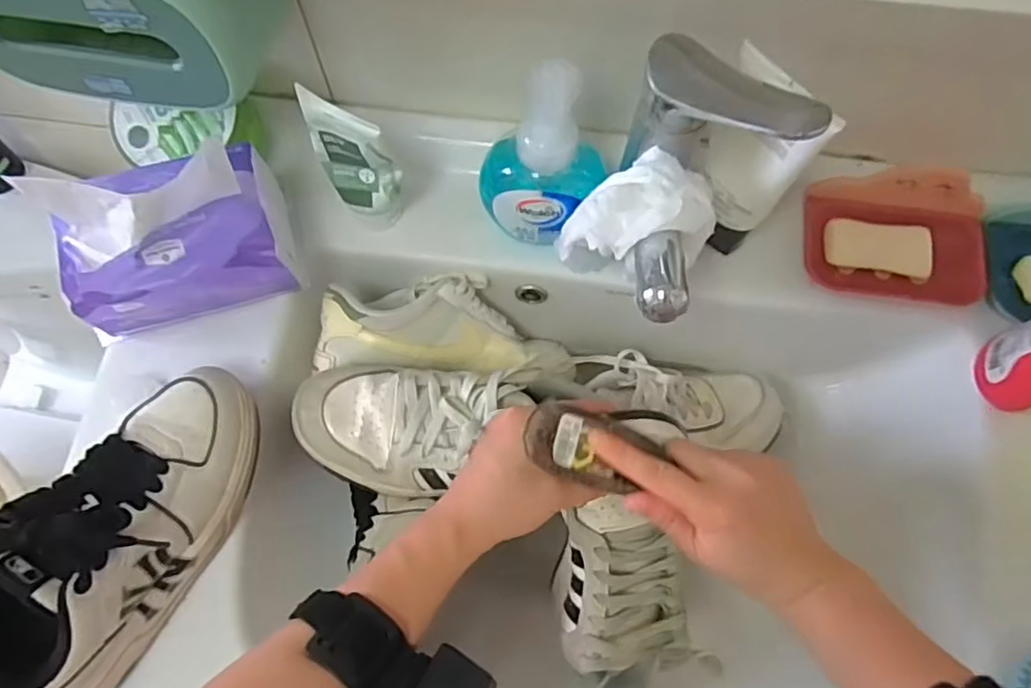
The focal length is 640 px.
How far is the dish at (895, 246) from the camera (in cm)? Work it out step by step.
Opposite edges: (803, 237), (984, 237)
Physical size ≈ 13.6 cm
Size in the image = 984 - 803 = 181 px
Distance = focal length · physical size / size in the image = 640 · 13.6 / 181 = 48.1 cm
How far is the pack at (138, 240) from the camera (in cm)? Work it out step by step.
Opposite edges: (57, 264), (286, 206)
Physical size ≈ 17.0 cm
Size in the image = √((286 - 57)² + (264 - 206)²) = 236 px
Distance = focal length · physical size / size in the image = 640 · 17.0 / 236 = 46.1 cm
